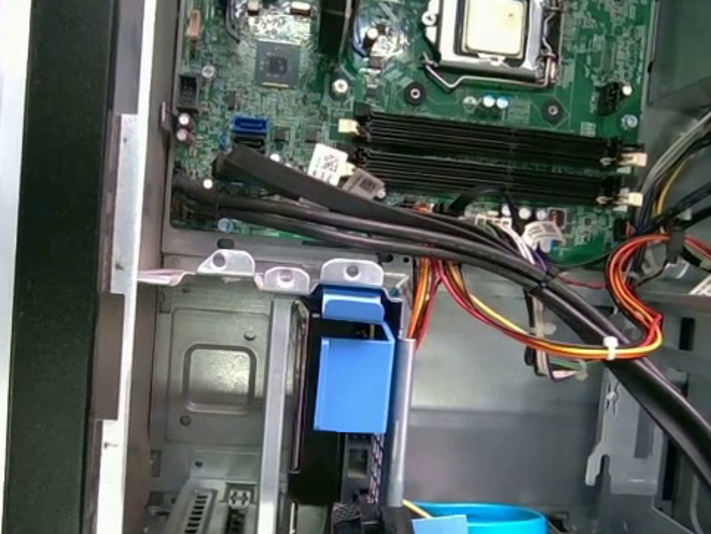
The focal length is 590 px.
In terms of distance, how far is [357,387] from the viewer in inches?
6.27

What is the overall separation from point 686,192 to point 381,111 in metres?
0.179

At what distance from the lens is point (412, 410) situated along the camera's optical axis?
324 millimetres

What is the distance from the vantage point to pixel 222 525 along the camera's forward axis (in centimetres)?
25.4

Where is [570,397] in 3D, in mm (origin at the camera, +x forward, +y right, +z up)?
(338, 124, -76)

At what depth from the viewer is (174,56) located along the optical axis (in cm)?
29.0

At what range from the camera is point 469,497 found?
0.328 metres

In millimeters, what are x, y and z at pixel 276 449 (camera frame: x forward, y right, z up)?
(161, -22, -51)

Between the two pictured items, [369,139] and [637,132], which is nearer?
[369,139]

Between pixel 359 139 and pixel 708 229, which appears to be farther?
pixel 708 229

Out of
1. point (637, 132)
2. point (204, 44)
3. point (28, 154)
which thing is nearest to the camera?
point (28, 154)

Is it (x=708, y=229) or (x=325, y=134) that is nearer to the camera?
(x=325, y=134)

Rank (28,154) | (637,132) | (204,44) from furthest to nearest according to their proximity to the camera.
(637,132) → (204,44) → (28,154)

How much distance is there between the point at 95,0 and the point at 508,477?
30.6cm

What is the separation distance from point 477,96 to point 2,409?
30.0 centimetres

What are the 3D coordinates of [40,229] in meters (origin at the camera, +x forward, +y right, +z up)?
(0.134, -0.074, 0.009)

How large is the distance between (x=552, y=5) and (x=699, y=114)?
0.104 metres

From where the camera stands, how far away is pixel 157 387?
0.990ft

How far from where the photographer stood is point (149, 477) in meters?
0.289

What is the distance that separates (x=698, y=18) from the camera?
0.302 m

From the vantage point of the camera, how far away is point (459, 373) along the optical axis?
328 mm

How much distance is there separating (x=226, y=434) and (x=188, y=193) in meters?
0.130

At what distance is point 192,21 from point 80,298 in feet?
0.664
